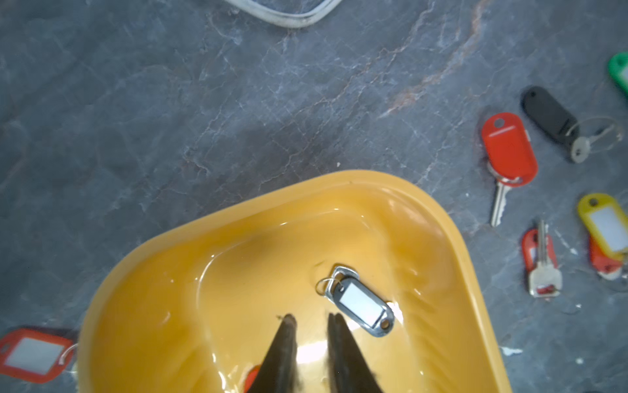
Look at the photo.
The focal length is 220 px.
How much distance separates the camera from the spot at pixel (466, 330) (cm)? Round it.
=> Roughly 10 cm.
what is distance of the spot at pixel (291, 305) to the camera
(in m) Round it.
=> Roughly 0.15 m.
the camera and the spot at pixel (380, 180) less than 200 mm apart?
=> yes
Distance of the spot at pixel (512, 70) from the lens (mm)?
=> Its depth is about 162 mm.
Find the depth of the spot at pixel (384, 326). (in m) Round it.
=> Roughly 0.15 m from the viewpoint.
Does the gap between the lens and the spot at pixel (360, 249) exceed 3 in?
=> yes
